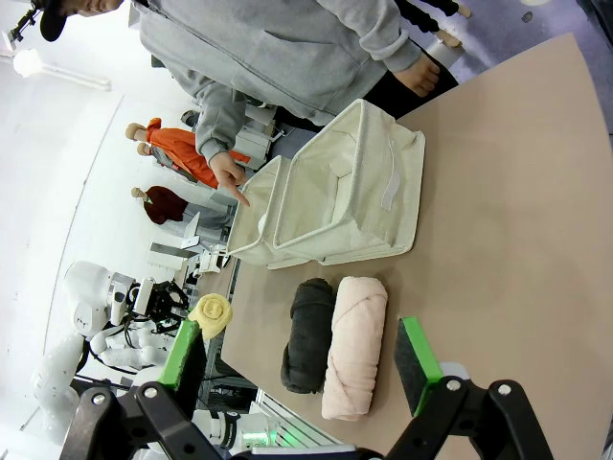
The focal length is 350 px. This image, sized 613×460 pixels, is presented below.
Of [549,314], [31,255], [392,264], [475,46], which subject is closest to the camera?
[549,314]

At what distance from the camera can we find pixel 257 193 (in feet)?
3.290

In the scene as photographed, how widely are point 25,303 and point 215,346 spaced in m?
3.272

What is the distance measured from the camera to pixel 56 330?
349.9cm

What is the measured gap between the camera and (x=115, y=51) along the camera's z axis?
12.263 ft

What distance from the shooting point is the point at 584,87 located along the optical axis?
295 mm

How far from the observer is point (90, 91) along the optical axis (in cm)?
426.9

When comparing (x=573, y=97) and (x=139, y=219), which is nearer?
(x=573, y=97)

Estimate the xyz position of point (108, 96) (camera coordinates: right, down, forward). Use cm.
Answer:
(-307.3, -216.6, 444.9)

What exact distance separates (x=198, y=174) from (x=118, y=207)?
95.49 inches

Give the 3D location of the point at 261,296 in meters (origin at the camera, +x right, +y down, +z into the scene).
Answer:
(-0.134, 0.174, 0.999)

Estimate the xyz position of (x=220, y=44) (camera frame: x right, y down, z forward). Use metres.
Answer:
(-0.187, -0.412, 0.651)

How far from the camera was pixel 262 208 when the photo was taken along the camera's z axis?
3.362 ft

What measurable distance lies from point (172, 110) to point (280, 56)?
17.160 ft

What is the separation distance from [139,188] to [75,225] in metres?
1.077

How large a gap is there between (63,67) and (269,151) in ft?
11.455

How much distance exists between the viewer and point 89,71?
3990 mm

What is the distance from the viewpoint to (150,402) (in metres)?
0.088

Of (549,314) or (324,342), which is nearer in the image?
(549,314)

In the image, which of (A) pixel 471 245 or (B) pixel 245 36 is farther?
(B) pixel 245 36

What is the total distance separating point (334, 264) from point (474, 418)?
605 mm

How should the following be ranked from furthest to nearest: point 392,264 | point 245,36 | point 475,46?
point 475,46
point 245,36
point 392,264

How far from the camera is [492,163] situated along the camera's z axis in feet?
1.354
